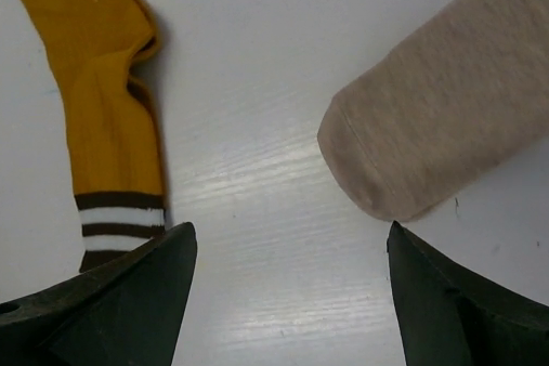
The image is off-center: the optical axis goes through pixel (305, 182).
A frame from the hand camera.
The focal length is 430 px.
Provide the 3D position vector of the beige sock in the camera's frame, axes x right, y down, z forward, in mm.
(111, -66, 199)

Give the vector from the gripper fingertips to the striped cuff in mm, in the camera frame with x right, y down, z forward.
(-124, 9, 147)

